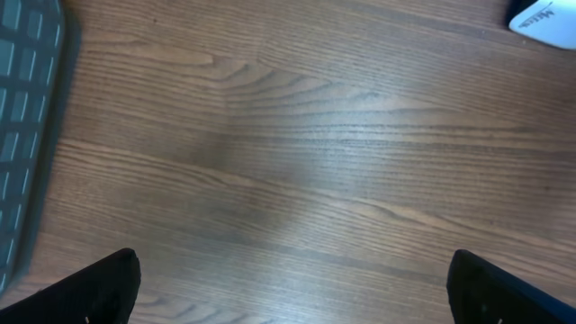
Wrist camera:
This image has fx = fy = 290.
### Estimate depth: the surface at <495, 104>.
I'd estimate 328 mm.

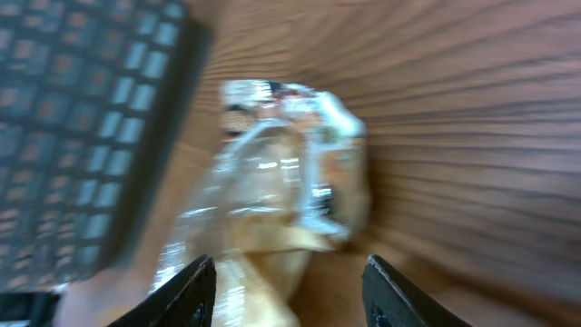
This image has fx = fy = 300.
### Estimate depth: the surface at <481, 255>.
I'd estimate 105 mm.

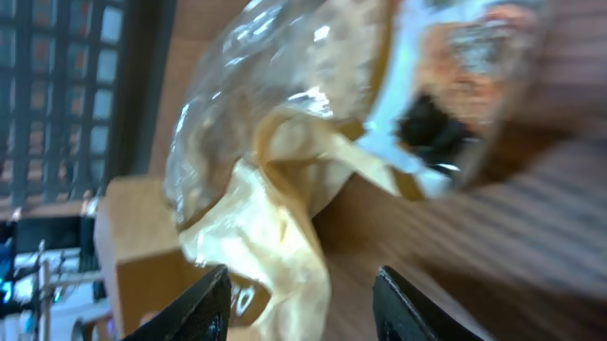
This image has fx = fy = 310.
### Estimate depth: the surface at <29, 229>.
I'd estimate 2354 mm.

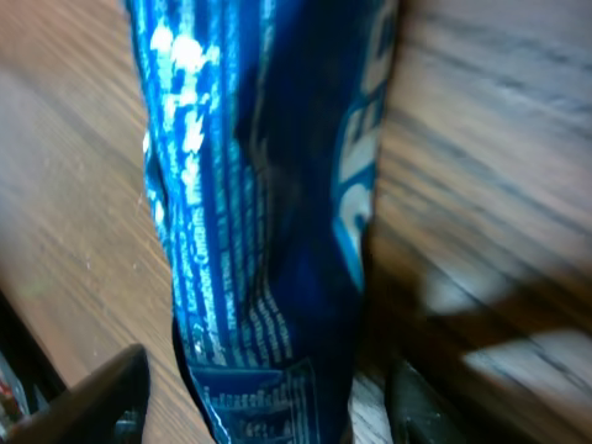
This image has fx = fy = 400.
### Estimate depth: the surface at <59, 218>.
I'd estimate 216 mm.

